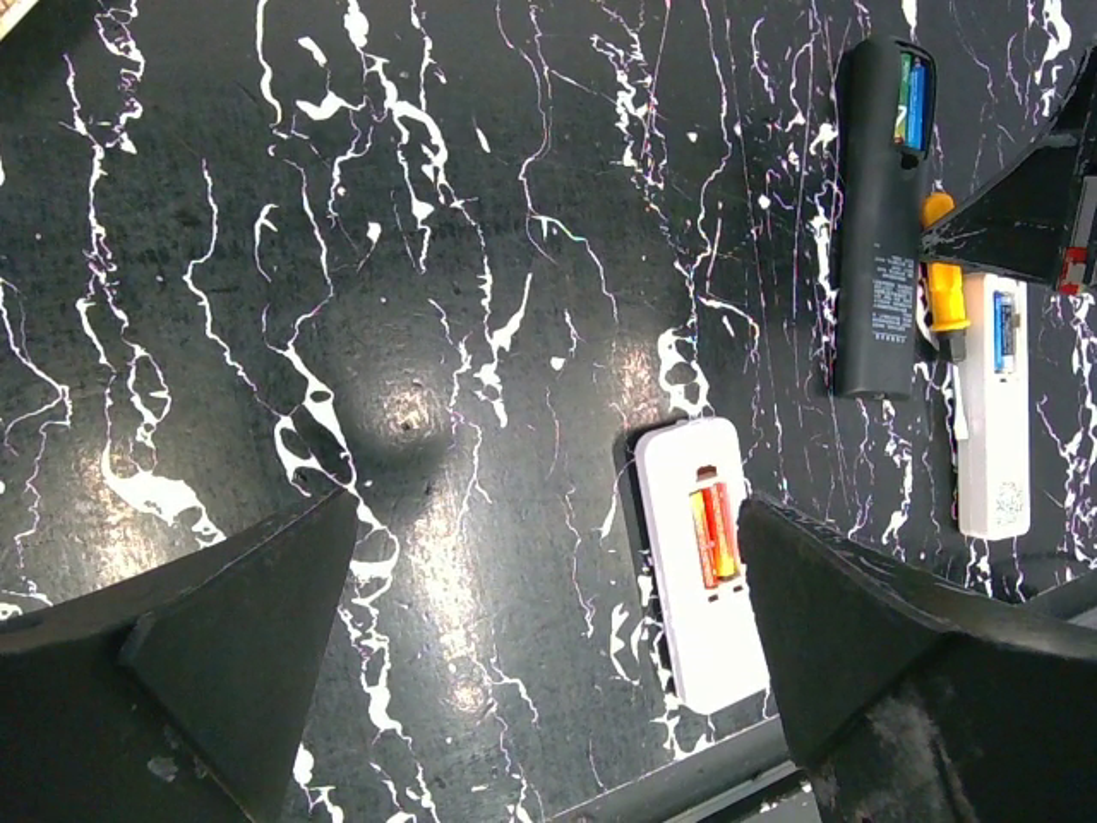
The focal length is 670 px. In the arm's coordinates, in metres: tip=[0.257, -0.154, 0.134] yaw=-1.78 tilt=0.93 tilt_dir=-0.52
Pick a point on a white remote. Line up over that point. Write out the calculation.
White remote: at (705, 575)
Where the gripper would land: (421, 465)
Offset right in the image ≈ 0.122 m
Offset up in the image ≈ -0.049 m
Image right, in the arm's axes = (cos(yaw), sin(yaw)) = (cos(-1.78), sin(-1.78)) = (-0.208, -0.978)
Image up, in the arm's axes = (-sin(yaw), cos(yaw)) = (0.978, -0.208)
Move = offset right × image right + offset up × image up = 0.122 × (-0.208, -0.978) + (-0.049) × (0.978, -0.208) = (-0.073, -0.109) m
Target = tip + move = (0.257, -0.154) + (-0.073, -0.109) = (0.184, -0.263) m
Length of the move = √((-0.073)² + (-0.109)²) = 0.131 m
Lined up before the move (within 0.02 m)? 0.131 ≥ 0.02, so no
